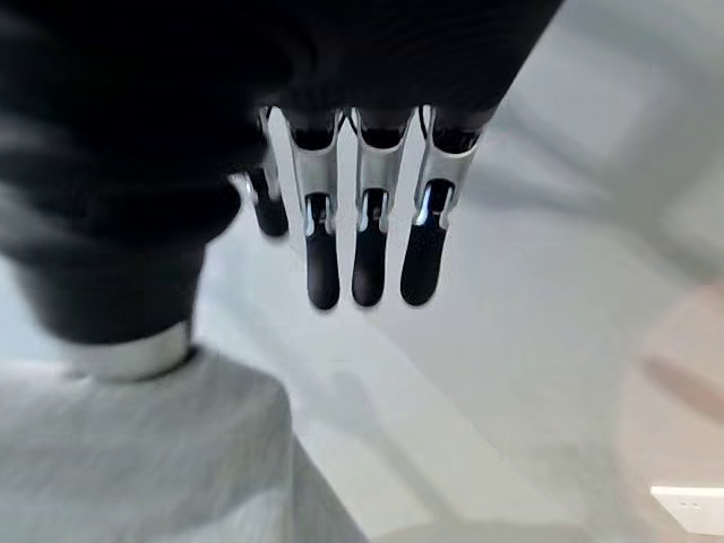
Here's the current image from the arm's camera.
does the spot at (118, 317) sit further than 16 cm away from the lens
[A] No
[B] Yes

[A]

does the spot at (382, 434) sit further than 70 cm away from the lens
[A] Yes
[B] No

[B]

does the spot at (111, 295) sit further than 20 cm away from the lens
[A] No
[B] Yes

[A]

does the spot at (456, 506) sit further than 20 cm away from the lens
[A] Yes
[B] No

[A]

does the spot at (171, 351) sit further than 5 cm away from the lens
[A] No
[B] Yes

[B]

